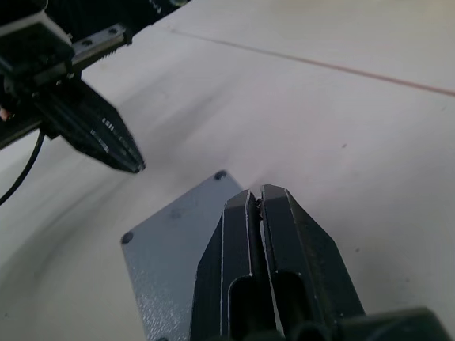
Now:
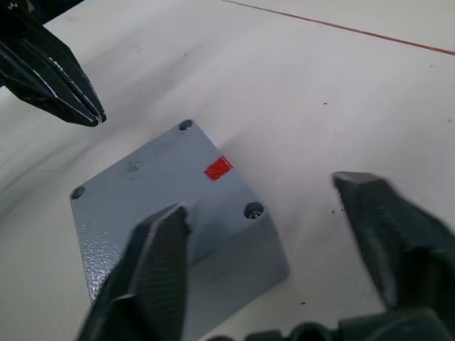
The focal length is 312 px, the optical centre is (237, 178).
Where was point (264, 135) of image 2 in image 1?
[286, 175]
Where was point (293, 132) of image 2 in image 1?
[313, 172]
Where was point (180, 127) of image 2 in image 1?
[216, 177]
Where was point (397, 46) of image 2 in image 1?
[406, 91]
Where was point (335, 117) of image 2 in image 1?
[351, 158]
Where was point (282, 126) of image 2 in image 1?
[303, 166]
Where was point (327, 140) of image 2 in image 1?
[345, 180]
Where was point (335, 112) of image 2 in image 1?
[351, 154]
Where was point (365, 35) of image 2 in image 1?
[377, 81]
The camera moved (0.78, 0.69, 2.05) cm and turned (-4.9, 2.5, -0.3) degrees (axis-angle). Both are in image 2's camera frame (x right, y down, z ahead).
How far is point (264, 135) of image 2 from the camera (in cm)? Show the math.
Match in image 1: (286, 175)
Lens distortion: small
Without the rotation = (286, 175) rotated by (4.9, -2.5, 0.3) degrees = (272, 149)
Parallax in y = 149 − 135 = 14 px
Pixels from centre = 149 − 178 = -29 px
Depth = (focal length × move down − pixels from centre × move ahead) ÷ parallax = (312 × 0.69 − (-29) × 2.05) ÷ 14 = (215.28 − (-59.45)) ÷ 14 = 274.73 ÷ 14 = 19.6 cm
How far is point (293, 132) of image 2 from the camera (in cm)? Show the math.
Match in image 1: (313, 172)
Lens distortion: small
Without the rotation = (313, 172) rotated by (4.9, -2.5, 0.3) degrees = (299, 146)
Parallax in y = 146 − 132 = 14 px
Pixels from centre = 146 − 178 = -32 px
Depth = (focal length × move down − pixels from centre × move ahead) ÷ parallax = (312 × 0.69 − (-32) × 2.05) ÷ 14 = (215.28 − (-65.6)) ÷ 14 = 280.88 ÷ 14 = 20.1 cm
